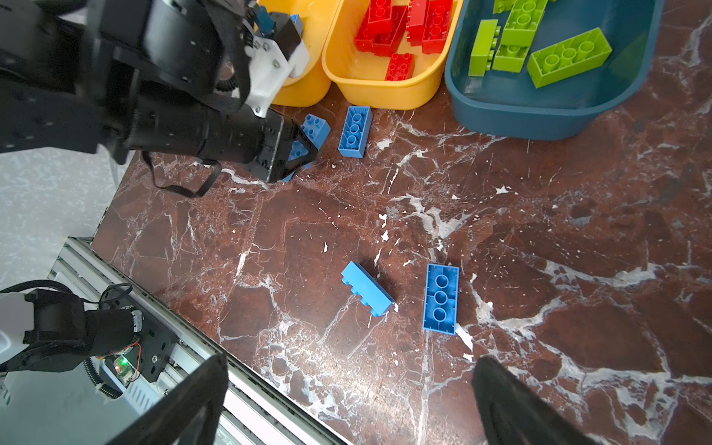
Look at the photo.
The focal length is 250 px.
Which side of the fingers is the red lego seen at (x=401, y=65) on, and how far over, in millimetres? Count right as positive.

79

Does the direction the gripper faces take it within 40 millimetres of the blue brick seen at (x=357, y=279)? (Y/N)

N

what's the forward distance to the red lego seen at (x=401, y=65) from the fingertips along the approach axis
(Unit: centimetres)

33.1

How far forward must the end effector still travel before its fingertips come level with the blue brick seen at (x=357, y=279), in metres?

0.169

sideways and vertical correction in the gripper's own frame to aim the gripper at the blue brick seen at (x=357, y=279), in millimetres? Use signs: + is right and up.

15, -94

